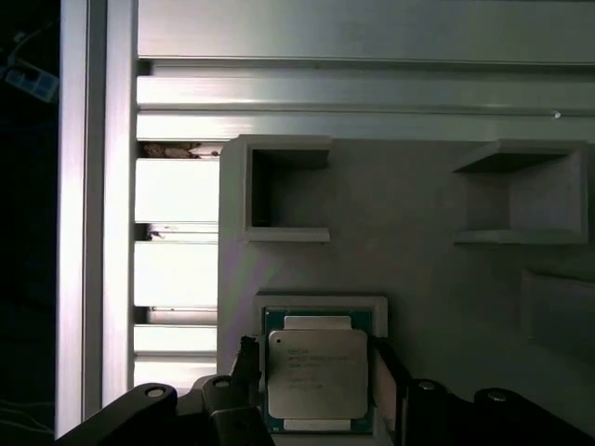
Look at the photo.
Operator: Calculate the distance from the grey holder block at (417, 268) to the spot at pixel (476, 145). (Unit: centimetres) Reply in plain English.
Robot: The distance of the grey holder block at (417, 268) from the spot at pixel (476, 145) is about 6 cm.
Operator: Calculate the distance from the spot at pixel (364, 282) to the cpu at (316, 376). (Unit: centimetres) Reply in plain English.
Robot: The distance of the spot at pixel (364, 282) from the cpu at (316, 376) is about 5 cm.
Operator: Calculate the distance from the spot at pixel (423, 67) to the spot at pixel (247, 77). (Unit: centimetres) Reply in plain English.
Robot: The distance of the spot at pixel (423, 67) from the spot at pixel (247, 77) is about 9 cm.
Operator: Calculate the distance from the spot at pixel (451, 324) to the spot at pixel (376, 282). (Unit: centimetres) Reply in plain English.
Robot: The distance of the spot at pixel (451, 324) from the spot at pixel (376, 282) is about 4 cm.
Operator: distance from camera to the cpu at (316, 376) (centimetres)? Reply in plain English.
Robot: The cpu at (316, 376) sits 15 cm from the camera.
